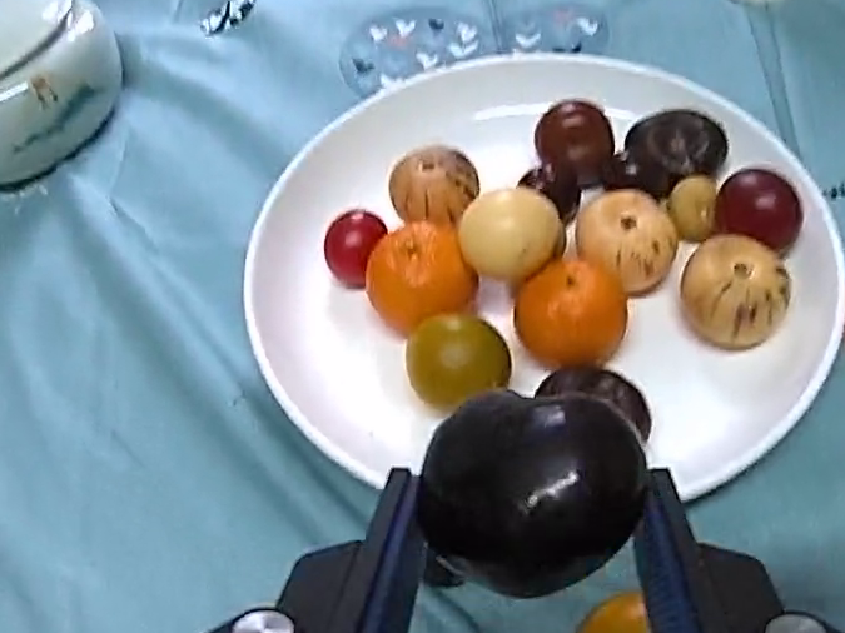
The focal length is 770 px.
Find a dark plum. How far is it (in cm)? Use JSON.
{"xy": [533, 497], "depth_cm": 10.3}
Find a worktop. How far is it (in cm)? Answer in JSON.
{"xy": [51, 450], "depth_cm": 29.2}
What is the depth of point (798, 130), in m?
0.411
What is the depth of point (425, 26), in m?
0.476
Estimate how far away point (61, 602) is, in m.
0.250
